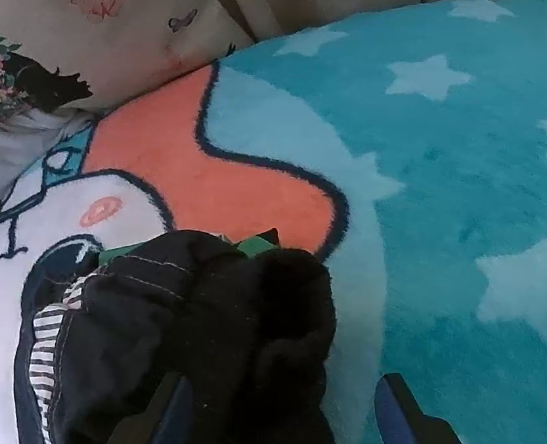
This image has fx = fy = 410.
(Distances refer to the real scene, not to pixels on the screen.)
The estimated distance from the point at <543, 438> to the point at <126, 81> is 38.9 cm.
The range from the camera to the point at <526, 309> is 15.2 cm.
The photo places the point at <171, 346> at a depth of 13.7 cm.
